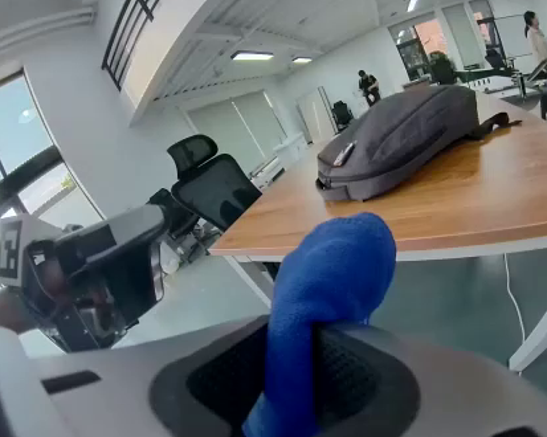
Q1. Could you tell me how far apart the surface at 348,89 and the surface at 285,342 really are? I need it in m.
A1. Roughly 6.5 meters.

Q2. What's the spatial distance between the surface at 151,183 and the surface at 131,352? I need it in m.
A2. Roughly 3.9 meters.

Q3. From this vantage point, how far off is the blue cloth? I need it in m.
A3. Roughly 0.1 meters.

